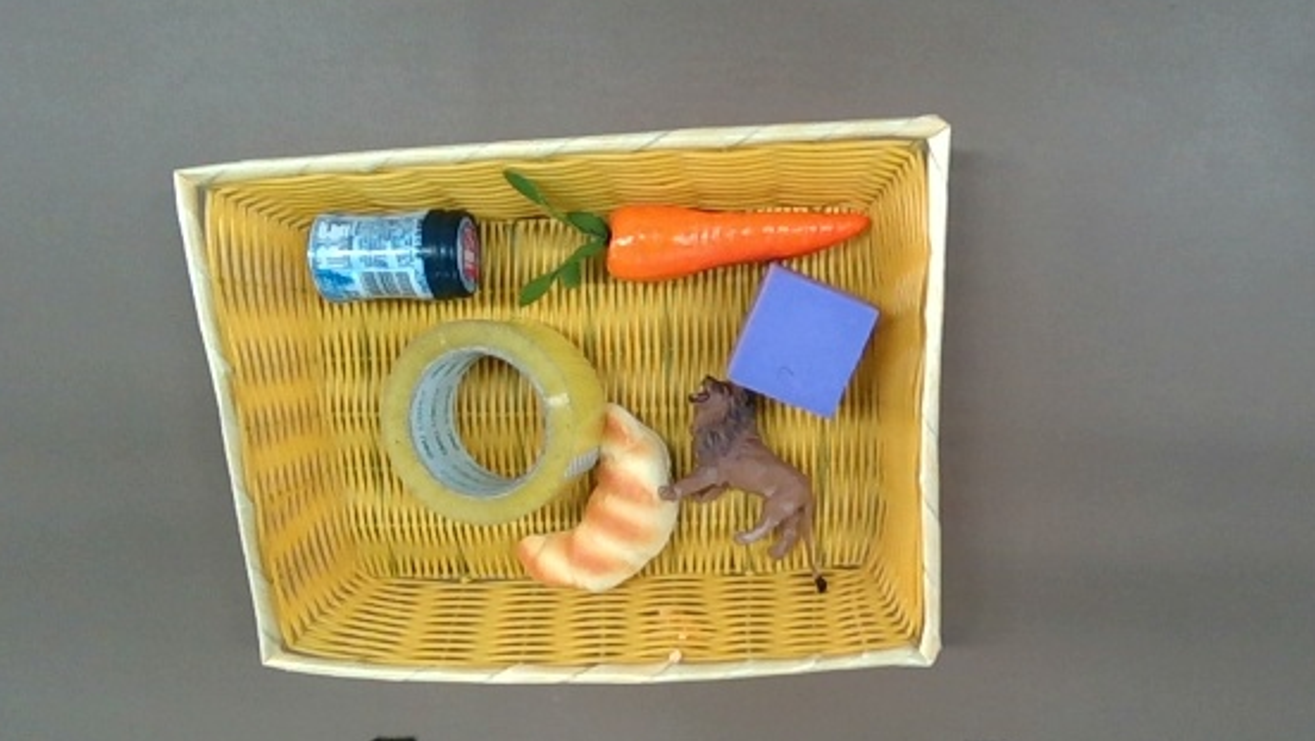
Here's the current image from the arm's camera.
- Quick one: depth of the yellow basket at (568, 151)? Reply in plain English.
- 18 inches from the camera.
- How wide is the tape at (572, 408) from the gripper's point of view? Reply in plain English.
- I'd estimate 5 inches.
- How far would I have to move to get from the yellow basket at (568, 151) to the tape at (572, 408) in a straight line? Reply in plain English.
- Roughly 5 inches.
